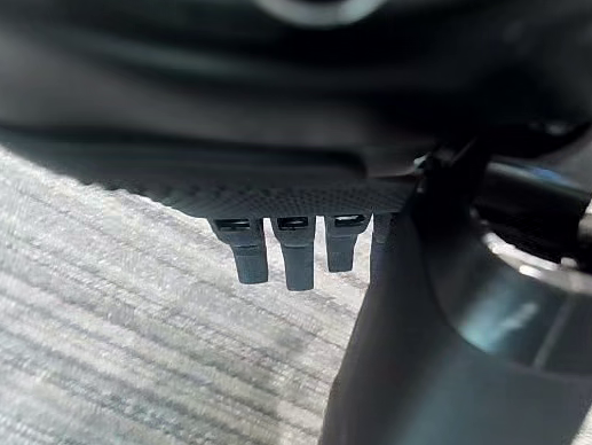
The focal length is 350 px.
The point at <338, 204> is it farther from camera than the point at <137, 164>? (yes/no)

yes

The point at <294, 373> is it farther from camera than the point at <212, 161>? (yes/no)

yes

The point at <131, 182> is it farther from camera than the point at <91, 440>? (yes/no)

no

